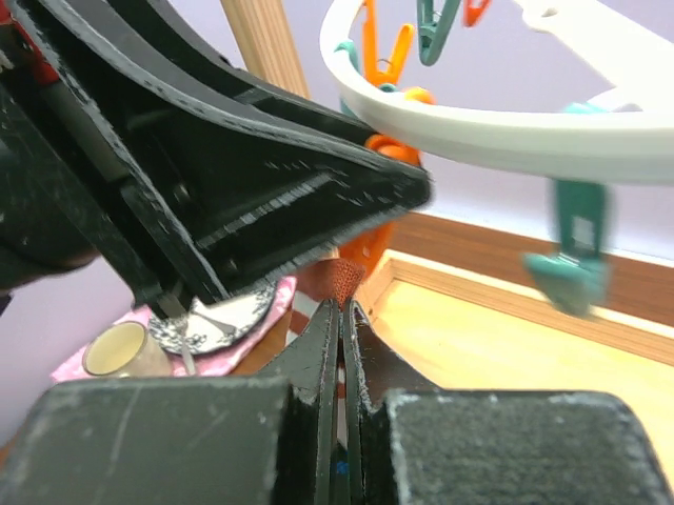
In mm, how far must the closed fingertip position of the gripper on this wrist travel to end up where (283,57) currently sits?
270

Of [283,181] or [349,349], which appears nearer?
[349,349]

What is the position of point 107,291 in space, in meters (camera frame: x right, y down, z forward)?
(-0.397, 0.055, 0.687)

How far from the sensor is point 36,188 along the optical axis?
0.407ft

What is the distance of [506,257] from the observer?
0.66m

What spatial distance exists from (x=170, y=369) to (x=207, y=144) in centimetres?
55.5

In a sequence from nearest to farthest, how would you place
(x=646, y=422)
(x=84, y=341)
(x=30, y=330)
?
(x=646, y=422)
(x=30, y=330)
(x=84, y=341)

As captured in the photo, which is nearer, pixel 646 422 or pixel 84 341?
pixel 646 422

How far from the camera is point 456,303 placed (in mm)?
605

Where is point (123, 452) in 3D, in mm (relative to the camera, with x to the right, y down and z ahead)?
(-16, 14, 30)

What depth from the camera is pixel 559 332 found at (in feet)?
1.75

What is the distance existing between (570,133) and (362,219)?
7.0 centimetres

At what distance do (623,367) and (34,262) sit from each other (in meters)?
0.57

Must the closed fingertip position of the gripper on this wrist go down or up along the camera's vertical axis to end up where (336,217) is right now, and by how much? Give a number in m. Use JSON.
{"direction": "up", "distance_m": 0.032}

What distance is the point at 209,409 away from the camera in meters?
0.03

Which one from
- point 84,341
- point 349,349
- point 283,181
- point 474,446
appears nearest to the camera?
point 474,446

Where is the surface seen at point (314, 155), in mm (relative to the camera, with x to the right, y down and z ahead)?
(-10, -33, 130)

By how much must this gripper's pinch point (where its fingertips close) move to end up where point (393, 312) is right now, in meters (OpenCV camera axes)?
(0.072, 0.062, 0.466)

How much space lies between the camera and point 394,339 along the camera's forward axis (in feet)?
1.91

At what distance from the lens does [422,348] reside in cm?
56.1

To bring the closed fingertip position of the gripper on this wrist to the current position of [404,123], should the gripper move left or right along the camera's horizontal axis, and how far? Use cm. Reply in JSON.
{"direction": "right", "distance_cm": 2.0}

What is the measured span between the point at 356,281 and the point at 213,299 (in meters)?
0.05

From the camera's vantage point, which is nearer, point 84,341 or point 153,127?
point 153,127

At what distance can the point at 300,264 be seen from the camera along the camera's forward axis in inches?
5.74

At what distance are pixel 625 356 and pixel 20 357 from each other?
0.82m

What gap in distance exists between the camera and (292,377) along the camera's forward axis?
0.08 m

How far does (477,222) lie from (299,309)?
0.64 metres
